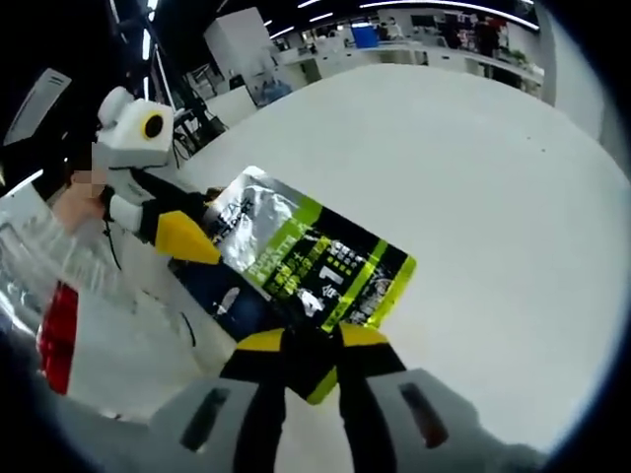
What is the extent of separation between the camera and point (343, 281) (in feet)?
0.418

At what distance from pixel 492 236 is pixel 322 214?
0.137 meters

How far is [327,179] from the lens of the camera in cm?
21.4

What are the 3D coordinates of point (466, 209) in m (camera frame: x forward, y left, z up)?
(0.140, -0.129, 0.023)

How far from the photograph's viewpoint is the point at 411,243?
0.461 feet

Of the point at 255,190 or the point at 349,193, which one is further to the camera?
the point at 349,193

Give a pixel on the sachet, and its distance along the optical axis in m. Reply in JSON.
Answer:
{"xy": [315, 261], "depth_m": 0.133}

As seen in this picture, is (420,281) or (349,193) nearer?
(420,281)

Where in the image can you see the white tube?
(118,345)

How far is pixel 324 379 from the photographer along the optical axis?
4.10 inches

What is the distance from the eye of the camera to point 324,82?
568 millimetres

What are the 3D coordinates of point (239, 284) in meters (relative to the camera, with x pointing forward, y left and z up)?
(0.132, 0.051, -0.033)

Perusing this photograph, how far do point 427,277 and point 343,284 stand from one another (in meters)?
0.057

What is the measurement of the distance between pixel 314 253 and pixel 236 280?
2.22 inches

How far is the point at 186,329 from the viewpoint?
5.91 inches

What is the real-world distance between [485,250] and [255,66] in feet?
13.537

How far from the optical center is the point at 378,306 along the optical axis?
0.120 meters

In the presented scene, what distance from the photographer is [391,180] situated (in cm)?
18.5

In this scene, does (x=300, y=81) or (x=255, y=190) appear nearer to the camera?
(x=255, y=190)
